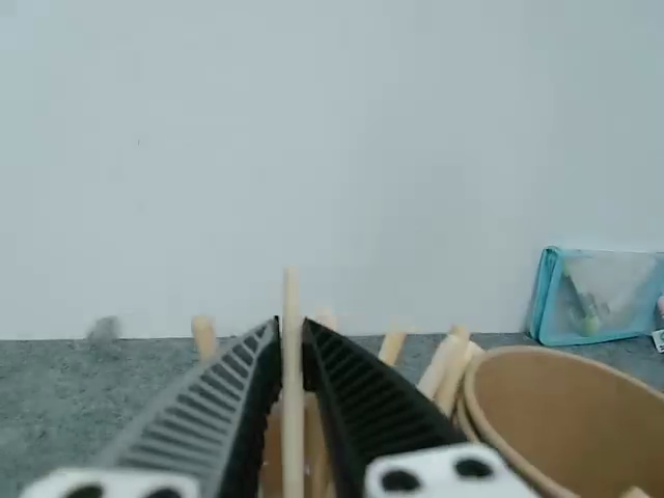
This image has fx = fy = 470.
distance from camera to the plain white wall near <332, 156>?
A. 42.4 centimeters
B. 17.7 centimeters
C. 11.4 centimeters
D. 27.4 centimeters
A.
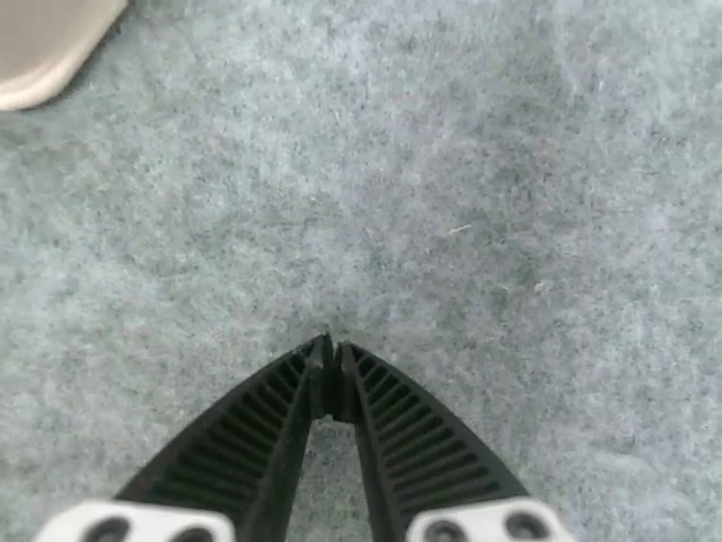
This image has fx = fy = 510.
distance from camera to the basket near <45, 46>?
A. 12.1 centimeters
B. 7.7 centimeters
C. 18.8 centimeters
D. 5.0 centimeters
A.
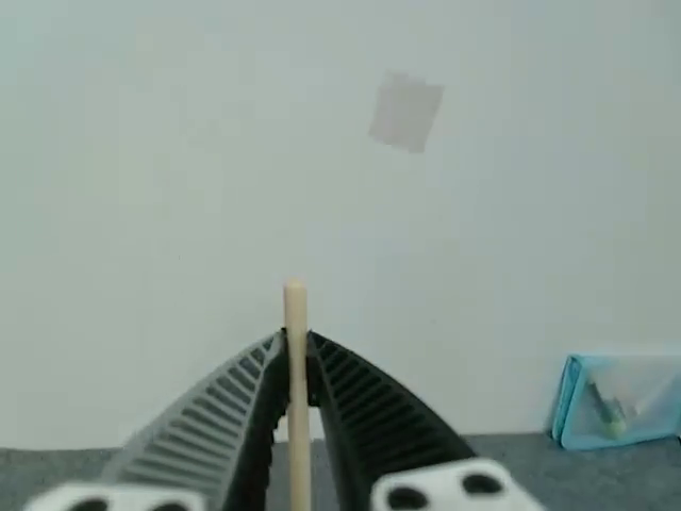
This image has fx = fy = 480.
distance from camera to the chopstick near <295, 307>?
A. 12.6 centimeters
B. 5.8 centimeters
A.
